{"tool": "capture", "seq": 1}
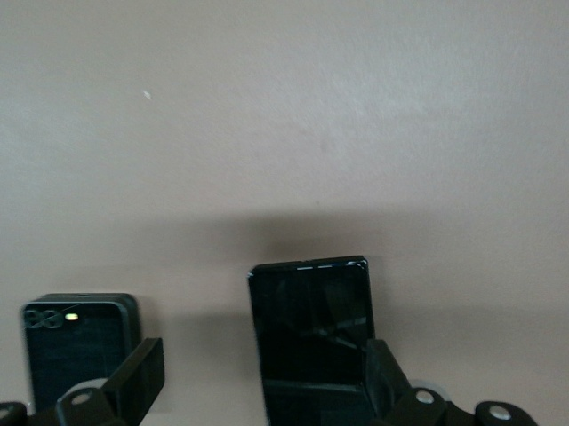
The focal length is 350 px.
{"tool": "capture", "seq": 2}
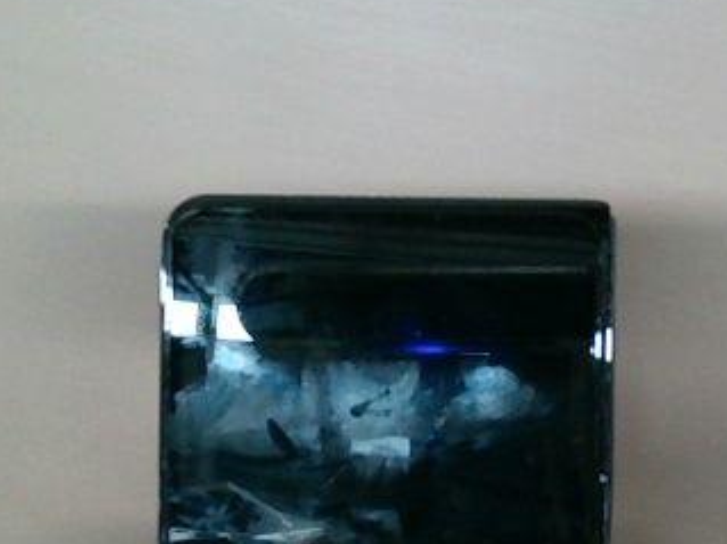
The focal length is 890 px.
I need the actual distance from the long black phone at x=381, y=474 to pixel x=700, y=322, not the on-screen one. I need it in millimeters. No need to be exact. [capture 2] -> 93 mm
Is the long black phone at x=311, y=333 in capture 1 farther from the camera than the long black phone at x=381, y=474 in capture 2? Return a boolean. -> true
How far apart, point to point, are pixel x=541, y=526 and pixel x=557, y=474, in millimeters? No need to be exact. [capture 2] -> 8 mm
